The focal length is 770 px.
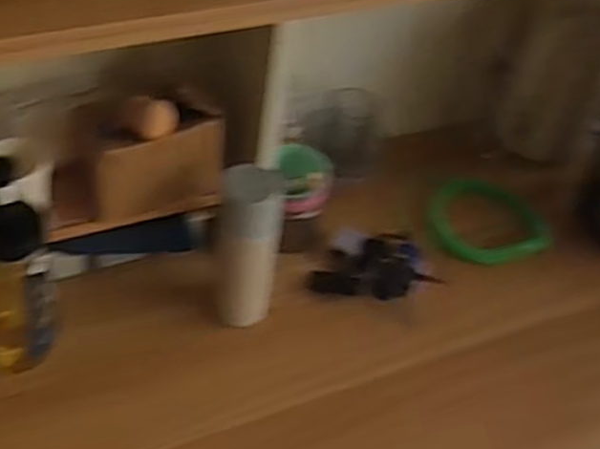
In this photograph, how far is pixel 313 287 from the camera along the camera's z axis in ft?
3.015

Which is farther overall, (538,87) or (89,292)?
(538,87)

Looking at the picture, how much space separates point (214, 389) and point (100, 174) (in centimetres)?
28.3

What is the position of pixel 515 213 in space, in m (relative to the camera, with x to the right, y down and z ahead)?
(0.289, -0.018, 1.078)

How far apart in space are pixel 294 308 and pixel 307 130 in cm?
23.7

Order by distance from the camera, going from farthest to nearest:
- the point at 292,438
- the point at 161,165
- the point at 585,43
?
the point at 585,43, the point at 292,438, the point at 161,165

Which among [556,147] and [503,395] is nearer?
[503,395]

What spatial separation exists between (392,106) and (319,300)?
333mm

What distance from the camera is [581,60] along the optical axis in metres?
1.007

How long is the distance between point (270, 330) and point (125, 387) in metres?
0.176

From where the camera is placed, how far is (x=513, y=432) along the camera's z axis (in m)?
0.866

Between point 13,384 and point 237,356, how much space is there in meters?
0.248

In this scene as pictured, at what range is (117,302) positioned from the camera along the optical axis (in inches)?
34.65

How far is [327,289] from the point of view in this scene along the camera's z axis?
0.913 m

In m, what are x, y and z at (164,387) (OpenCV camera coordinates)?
(-0.155, 0.182, 0.890)

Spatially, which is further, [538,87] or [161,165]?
[538,87]

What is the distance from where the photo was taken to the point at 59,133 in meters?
0.761

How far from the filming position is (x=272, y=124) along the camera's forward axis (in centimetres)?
79.2

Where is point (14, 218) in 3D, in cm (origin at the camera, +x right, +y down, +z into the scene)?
(-26.8, -0.6, 70.8)

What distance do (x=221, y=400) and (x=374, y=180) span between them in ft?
1.142

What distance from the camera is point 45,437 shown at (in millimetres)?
865

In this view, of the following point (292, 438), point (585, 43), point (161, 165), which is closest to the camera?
point (161, 165)

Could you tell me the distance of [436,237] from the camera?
1016 millimetres
